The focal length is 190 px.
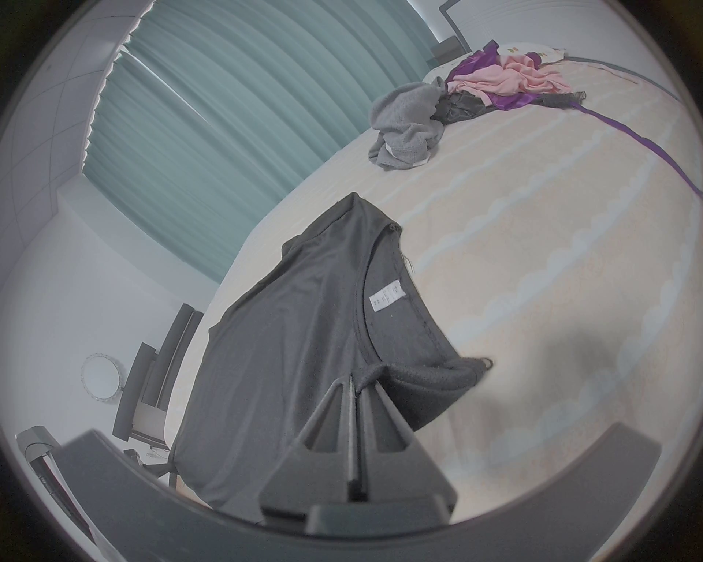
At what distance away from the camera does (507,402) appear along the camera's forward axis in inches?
2.97

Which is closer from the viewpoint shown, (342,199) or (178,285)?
(342,199)

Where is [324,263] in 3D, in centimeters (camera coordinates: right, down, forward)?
(-3.8, -2.5, 27.2)

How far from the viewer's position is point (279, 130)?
1.16 m

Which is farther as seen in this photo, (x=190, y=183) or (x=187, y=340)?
(x=187, y=340)

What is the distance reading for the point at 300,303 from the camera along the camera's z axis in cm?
25.6

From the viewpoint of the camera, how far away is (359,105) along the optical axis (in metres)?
1.07

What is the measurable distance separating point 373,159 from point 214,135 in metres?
1.64

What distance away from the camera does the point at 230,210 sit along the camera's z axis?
5.358 feet

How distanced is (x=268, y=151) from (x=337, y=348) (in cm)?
168.5

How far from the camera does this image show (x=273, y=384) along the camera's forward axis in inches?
7.61

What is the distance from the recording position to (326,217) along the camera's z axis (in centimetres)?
33.0

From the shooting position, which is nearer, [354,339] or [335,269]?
[354,339]

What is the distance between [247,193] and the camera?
1520 mm

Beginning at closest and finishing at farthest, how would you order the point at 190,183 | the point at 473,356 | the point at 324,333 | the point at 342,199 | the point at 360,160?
1. the point at 473,356
2. the point at 324,333
3. the point at 342,199
4. the point at 360,160
5. the point at 190,183

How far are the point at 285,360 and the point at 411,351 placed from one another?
15.0 cm

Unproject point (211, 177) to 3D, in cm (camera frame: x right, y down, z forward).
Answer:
(-129.1, -95.4, 136.5)

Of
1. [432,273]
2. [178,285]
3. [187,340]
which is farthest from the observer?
[178,285]

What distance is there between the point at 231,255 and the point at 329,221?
2.24 m

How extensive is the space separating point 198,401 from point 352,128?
169.9cm

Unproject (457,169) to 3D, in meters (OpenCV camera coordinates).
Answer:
(0.143, -0.149, 0.211)

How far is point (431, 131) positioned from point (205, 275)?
2939 mm

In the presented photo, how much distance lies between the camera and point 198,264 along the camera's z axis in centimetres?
210.3
